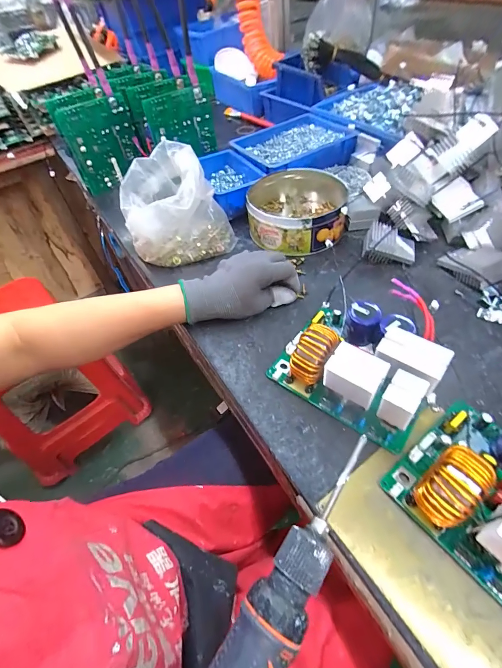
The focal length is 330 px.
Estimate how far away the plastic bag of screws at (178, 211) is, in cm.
50.1
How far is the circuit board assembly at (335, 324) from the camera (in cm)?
33.4
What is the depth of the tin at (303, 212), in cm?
52.1
